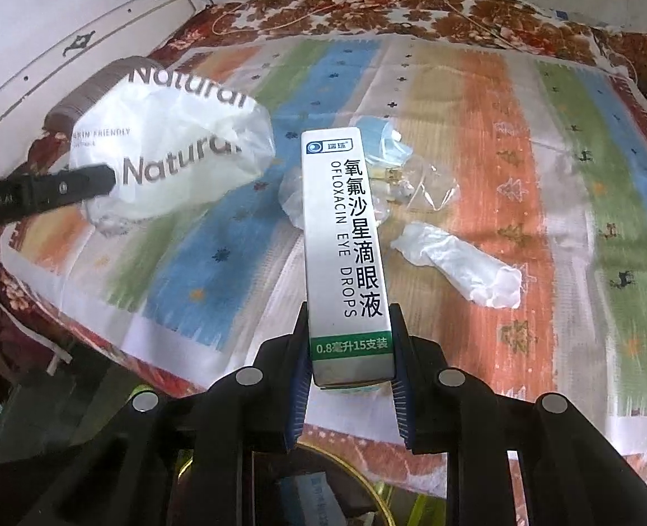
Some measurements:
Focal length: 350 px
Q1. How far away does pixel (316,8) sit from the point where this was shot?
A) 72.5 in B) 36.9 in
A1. B)

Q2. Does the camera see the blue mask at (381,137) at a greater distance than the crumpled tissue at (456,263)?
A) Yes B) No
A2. A)

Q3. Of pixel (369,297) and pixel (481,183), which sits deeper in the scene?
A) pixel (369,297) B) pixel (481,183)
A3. B)

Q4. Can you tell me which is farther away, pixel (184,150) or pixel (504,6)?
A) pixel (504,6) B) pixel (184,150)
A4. A)

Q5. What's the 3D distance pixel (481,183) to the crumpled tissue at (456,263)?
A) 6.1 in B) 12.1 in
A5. A)

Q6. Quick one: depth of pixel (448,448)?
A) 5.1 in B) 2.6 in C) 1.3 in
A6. B)

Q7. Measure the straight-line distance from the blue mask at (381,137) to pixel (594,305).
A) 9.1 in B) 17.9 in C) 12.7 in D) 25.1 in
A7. C)

